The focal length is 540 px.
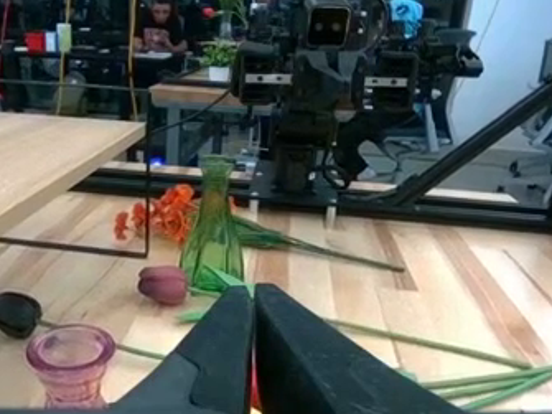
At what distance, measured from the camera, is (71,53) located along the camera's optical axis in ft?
13.07

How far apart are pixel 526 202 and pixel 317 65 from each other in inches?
20.34

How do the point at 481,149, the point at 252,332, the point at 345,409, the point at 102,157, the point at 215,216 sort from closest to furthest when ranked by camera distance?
the point at 345,409, the point at 252,332, the point at 102,157, the point at 215,216, the point at 481,149

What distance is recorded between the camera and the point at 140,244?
1.974 feet

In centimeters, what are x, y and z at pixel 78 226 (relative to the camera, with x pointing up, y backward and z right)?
(-2.5, -63.6, -24.6)

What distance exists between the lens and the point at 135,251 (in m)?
0.58

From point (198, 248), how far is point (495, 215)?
1.526 feet

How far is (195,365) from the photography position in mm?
70

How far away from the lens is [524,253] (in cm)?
69.7

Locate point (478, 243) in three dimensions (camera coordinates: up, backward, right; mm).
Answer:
(-47, -713, 254)

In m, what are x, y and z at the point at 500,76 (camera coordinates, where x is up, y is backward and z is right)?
(1.007, -4.389, 1.714)

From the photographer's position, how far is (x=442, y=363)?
0.44 m

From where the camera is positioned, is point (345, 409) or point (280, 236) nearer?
point (345, 409)

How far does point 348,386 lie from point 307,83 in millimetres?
523

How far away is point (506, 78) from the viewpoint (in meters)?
4.37

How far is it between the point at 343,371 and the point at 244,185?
2.409 feet

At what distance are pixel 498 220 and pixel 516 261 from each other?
118 millimetres

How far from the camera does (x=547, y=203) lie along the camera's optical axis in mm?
784

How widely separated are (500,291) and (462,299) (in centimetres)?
5.4

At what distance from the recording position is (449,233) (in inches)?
29.27

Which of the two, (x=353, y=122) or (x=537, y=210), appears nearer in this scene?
(x=353, y=122)

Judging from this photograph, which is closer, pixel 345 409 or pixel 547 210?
pixel 345 409

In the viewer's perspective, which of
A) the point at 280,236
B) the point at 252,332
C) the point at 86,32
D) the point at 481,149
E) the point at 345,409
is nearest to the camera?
the point at 345,409
